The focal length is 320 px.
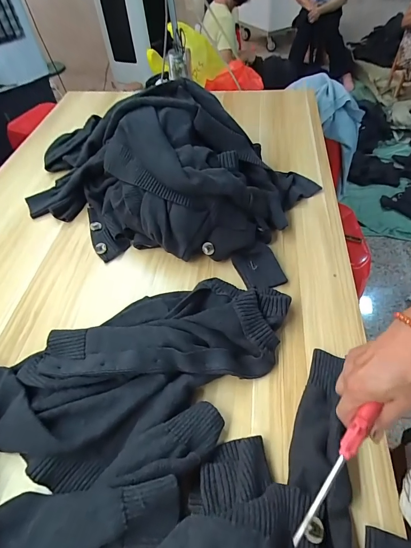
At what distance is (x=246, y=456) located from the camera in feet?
1.431

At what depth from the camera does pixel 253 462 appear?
0.430 metres

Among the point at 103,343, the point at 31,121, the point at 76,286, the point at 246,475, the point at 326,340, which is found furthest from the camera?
the point at 31,121

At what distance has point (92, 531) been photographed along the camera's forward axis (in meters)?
0.365

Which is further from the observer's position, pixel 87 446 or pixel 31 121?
pixel 31 121

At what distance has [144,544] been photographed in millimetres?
390

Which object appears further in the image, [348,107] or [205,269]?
[348,107]

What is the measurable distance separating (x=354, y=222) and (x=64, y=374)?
942 millimetres

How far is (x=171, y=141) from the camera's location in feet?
2.207

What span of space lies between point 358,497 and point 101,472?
35.3 centimetres

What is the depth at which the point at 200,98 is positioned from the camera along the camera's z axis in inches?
28.16

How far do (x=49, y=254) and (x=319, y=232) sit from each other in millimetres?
651

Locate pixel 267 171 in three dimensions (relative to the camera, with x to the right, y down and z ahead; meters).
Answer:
(0.145, -0.238, 0.737)

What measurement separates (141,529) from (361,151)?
2.304m

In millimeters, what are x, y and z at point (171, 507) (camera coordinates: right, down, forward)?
(-43, 293, 397)

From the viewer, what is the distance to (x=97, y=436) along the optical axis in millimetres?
451

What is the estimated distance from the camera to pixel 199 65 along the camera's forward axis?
1233 millimetres

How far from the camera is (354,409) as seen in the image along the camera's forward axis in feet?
1.183

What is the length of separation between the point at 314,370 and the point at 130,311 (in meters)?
0.334

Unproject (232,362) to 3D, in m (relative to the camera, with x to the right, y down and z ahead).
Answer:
(0.044, 0.145, 0.518)

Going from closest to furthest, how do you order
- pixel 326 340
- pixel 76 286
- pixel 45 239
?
pixel 326 340, pixel 76 286, pixel 45 239

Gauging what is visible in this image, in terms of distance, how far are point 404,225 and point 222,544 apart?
5.778ft
